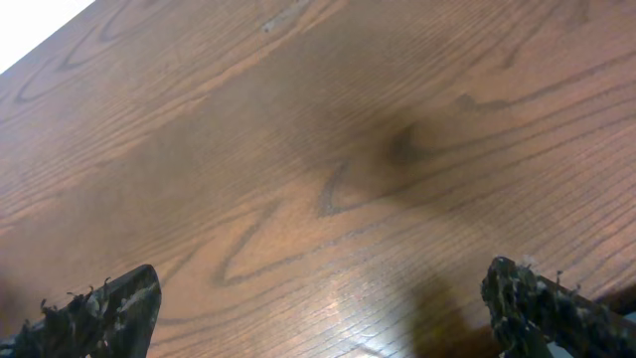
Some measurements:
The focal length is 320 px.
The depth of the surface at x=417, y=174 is 0.307 m.
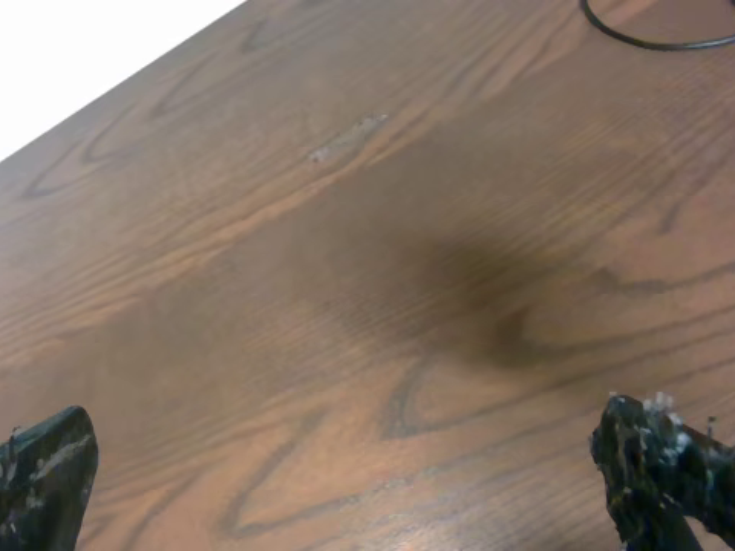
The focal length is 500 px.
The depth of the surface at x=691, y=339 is 0.309 m.
